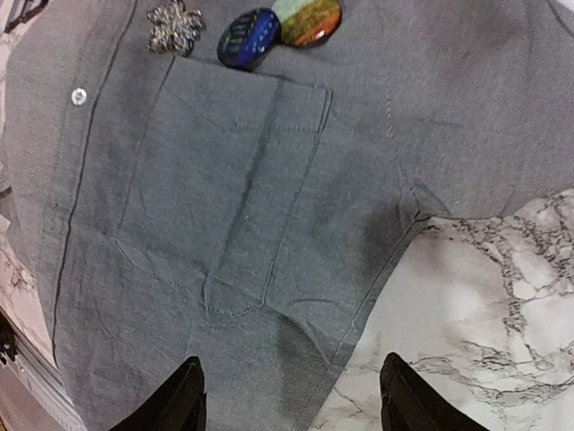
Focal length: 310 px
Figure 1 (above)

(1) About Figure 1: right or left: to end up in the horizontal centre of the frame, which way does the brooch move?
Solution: right
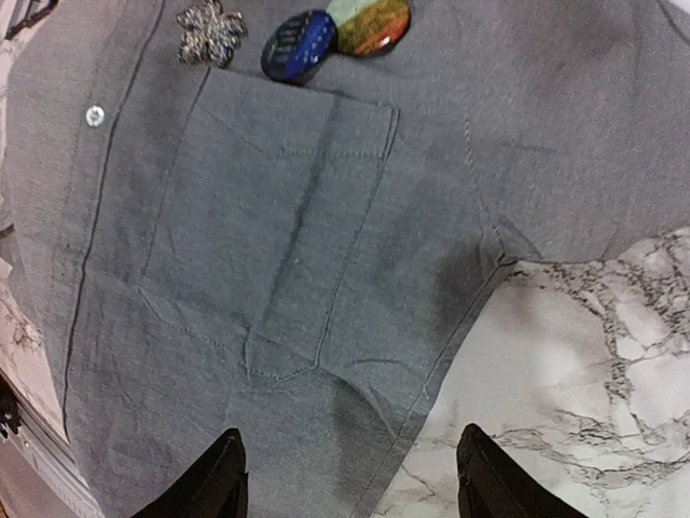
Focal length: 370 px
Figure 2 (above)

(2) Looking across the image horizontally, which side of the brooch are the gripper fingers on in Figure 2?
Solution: right
